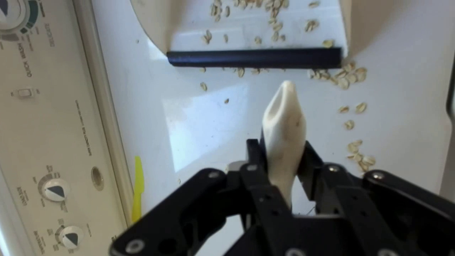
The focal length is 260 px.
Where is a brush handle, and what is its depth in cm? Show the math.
Location: (283, 119)
Endpoints: (264, 144), (304, 144)
Apparent span = 304 - 264 = 40 px
Actual span ≈ 2.3 cm
Distance from the camera = focal length * actual span / apparent span = 260 * 2.3 / 40 = 14.9 cm
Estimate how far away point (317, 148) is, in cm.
24.0
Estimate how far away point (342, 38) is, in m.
0.193
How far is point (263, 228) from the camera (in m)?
0.080
